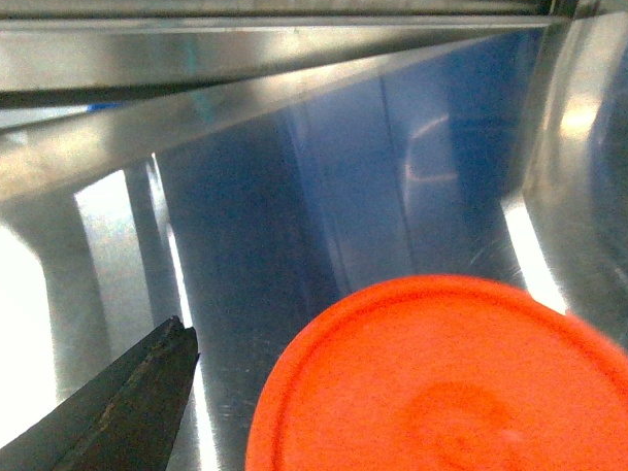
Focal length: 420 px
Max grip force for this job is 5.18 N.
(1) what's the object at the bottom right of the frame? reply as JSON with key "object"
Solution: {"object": "round, smooth orange-red item with a raised rim"}
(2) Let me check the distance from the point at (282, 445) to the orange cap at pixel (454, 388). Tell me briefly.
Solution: The distance is about 0.033 m.
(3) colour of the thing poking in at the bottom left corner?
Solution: black
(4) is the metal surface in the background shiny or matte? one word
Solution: Shiny
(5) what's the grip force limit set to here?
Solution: The grip force limit is 5.18 N.
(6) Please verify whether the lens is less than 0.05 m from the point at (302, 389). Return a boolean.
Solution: false
